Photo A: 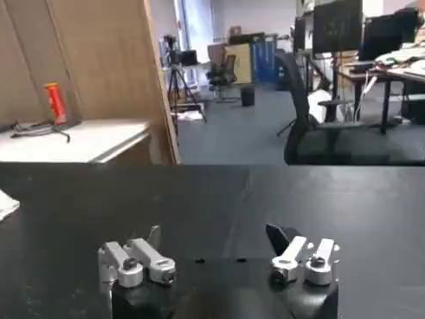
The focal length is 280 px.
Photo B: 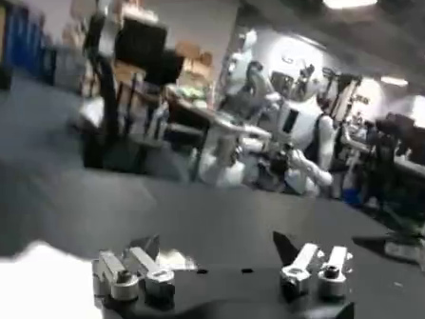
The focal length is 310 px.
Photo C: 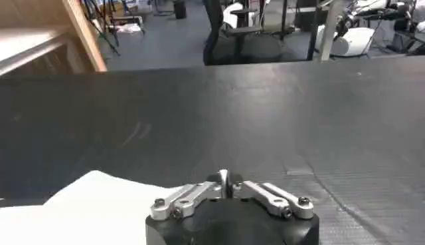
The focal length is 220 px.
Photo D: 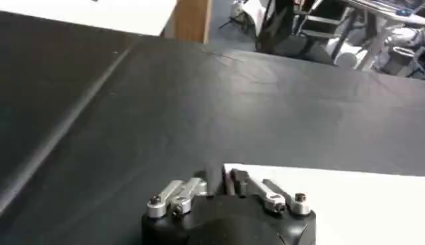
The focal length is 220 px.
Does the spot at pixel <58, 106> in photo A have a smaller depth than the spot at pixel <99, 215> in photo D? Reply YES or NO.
NO.

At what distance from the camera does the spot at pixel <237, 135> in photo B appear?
~185cm.

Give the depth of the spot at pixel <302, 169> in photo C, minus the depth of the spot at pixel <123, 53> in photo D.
-17cm.

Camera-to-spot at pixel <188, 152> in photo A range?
~336cm.

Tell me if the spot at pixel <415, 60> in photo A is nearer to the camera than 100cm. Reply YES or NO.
NO.

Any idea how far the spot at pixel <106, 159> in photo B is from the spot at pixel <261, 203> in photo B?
~112cm.

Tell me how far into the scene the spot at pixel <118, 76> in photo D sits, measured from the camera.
~34cm.

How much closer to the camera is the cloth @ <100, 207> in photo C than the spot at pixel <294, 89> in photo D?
18cm.

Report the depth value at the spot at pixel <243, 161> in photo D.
~25cm.

